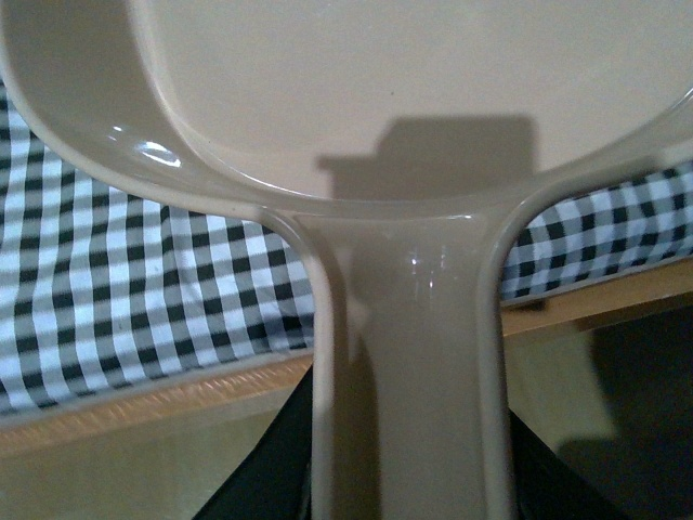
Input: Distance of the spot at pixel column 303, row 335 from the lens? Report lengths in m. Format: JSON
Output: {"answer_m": 0.255}
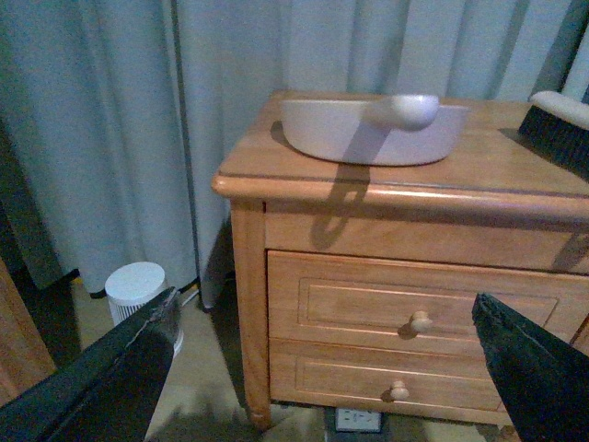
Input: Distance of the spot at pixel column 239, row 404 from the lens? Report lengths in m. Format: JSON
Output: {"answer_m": 0.664}
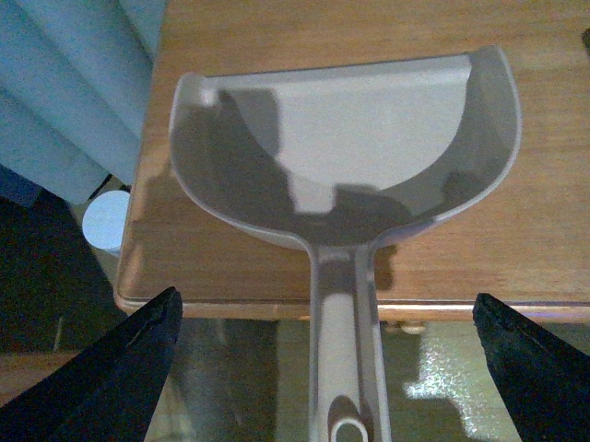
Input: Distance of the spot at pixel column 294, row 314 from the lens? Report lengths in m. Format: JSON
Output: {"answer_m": 0.242}
